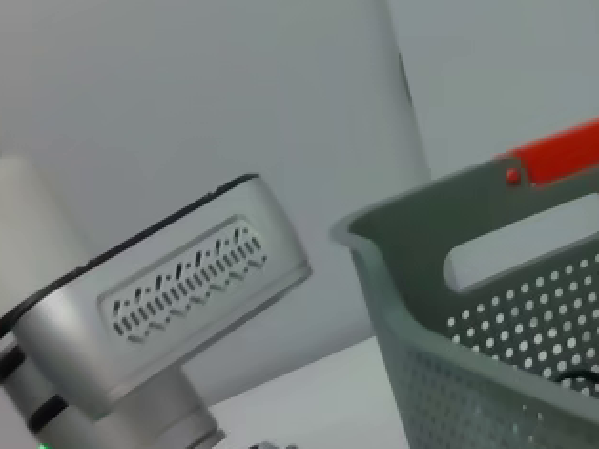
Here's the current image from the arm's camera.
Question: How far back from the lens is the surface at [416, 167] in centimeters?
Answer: 102.5 cm

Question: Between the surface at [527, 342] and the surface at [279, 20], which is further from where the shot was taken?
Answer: the surface at [279, 20]

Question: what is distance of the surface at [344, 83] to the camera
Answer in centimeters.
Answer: 98.8 cm

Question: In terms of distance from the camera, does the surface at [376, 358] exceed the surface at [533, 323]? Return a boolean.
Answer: true

